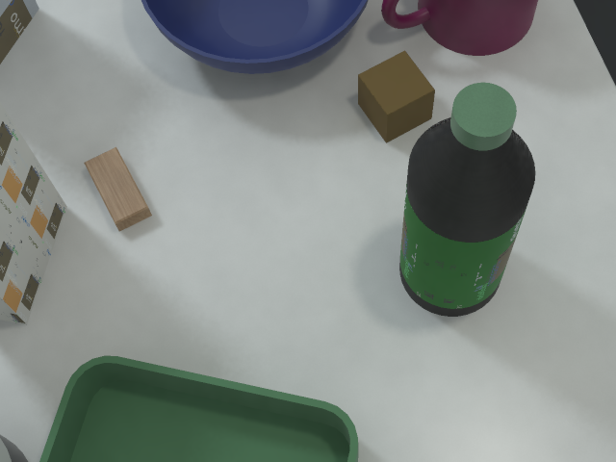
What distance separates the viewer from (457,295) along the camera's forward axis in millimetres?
581

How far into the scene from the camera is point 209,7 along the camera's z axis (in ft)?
2.371

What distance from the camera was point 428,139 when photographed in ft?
1.629

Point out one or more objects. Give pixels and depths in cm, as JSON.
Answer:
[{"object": "bottle", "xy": [465, 203], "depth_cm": 48.4}, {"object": "block", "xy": [117, 189], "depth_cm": 65.2}]

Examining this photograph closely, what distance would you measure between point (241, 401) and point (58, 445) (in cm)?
10.9

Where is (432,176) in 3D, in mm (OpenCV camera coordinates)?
(63, -28, 488)

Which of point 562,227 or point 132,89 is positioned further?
point 132,89

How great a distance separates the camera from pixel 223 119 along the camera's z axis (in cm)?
68.7

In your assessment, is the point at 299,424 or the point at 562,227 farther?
the point at 562,227

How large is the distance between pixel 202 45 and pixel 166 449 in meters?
0.288

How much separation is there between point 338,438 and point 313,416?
0.074 ft

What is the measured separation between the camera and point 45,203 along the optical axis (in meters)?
0.627

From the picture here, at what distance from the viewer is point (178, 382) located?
581 millimetres

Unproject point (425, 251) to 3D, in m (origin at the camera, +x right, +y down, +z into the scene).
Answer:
(0.067, 0.012, 0.542)

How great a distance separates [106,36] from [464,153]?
1.174 feet

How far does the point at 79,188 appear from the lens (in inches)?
26.38

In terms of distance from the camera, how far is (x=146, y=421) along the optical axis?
1.956 feet
